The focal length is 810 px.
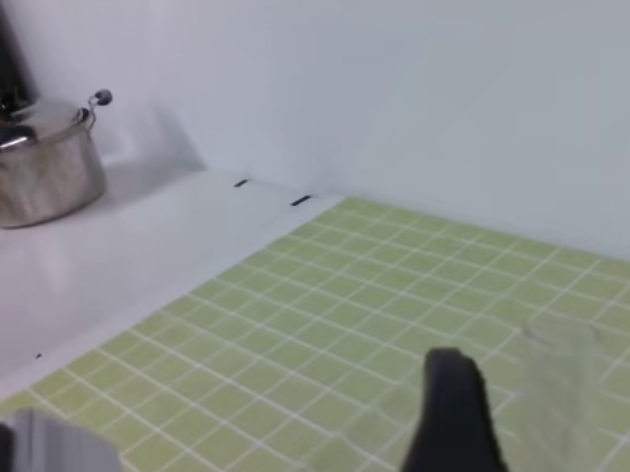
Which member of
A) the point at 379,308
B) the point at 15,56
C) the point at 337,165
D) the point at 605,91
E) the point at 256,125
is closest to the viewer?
the point at 605,91

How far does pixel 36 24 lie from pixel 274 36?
2.257 ft

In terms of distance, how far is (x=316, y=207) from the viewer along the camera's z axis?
3.467 ft

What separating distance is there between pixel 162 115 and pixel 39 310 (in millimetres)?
475

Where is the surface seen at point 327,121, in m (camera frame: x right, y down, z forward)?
(0.015, -0.146, 1.033)

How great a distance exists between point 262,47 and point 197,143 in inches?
11.04

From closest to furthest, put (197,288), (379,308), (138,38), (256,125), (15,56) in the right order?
(379,308)
(197,288)
(256,125)
(138,38)
(15,56)

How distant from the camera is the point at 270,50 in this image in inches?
41.43

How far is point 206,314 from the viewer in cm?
85.7

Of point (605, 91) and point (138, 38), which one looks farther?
point (138, 38)

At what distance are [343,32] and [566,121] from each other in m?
0.294

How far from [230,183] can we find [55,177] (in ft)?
0.844

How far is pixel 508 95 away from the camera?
809 millimetres

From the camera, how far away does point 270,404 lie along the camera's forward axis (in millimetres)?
695

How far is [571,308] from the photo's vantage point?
2.413ft

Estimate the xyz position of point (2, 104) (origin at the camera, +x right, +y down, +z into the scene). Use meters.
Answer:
(-0.494, -0.207, 1.302)

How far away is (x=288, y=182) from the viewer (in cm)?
115.8

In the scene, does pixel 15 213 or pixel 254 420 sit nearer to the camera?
pixel 254 420

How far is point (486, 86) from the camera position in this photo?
2.708 ft

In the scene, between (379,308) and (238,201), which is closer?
(379,308)

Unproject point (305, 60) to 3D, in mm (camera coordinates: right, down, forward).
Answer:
(-12, -218, 1012)

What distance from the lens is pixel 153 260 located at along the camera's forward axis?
102.9cm

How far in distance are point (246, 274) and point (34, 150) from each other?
45.8 centimetres
